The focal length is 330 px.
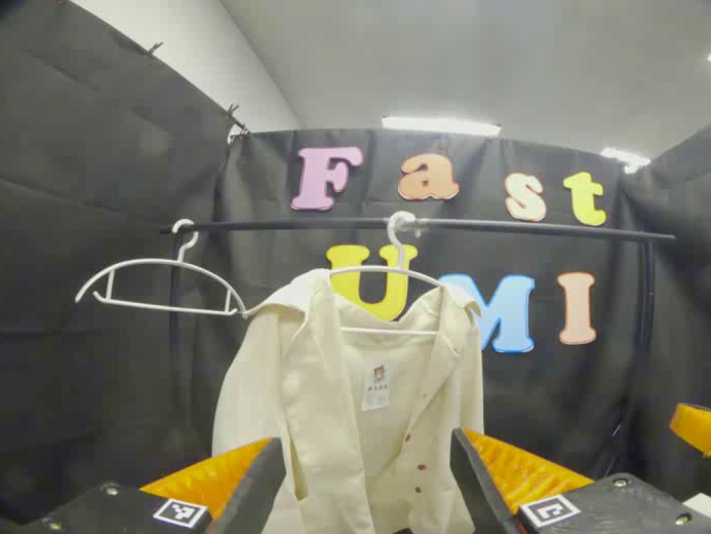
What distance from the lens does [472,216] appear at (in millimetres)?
1119

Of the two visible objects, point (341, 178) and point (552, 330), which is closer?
point (552, 330)

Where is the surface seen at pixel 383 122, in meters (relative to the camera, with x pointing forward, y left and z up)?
(2.606, -0.234, 1.435)

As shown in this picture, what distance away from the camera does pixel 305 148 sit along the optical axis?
1357mm

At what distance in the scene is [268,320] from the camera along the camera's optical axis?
37.5 centimetres

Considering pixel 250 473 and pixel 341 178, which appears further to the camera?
pixel 341 178

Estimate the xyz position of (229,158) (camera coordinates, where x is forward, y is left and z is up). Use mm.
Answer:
(1376, 591, 576)

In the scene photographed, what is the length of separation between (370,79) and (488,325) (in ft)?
7.08

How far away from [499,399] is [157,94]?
1757 mm

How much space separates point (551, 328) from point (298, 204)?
1.08 meters

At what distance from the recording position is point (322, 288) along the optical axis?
404 mm

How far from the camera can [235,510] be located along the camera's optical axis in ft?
0.24

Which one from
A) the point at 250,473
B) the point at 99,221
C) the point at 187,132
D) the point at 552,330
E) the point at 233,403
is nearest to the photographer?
the point at 250,473

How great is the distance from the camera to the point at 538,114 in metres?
2.13

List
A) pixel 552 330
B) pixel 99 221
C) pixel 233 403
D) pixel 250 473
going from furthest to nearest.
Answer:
1. pixel 552 330
2. pixel 99 221
3. pixel 233 403
4. pixel 250 473

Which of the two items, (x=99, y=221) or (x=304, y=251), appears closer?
(x=99, y=221)

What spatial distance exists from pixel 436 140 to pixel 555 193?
55.5 centimetres

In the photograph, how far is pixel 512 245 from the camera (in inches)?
40.53

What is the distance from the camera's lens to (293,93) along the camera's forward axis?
229.0 centimetres

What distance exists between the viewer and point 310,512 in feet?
1.18

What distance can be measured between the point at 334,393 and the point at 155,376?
884 mm

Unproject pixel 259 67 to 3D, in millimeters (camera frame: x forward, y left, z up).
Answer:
(1831, 688, 1599)

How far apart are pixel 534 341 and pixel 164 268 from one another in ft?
4.25
